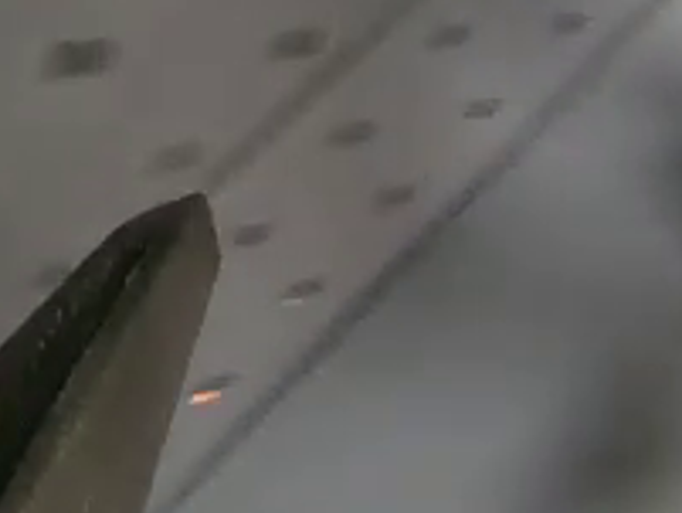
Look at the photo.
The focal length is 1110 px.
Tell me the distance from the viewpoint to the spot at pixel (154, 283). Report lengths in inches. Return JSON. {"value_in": 4.5}
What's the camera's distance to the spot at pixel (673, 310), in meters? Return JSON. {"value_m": 0.201}
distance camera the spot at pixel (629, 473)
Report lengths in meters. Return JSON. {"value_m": 0.191}
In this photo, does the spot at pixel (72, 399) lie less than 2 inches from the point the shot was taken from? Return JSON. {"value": false}
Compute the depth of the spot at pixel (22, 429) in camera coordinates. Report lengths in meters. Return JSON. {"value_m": 0.099}
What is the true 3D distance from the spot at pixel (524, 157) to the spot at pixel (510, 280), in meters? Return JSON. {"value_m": 0.027}
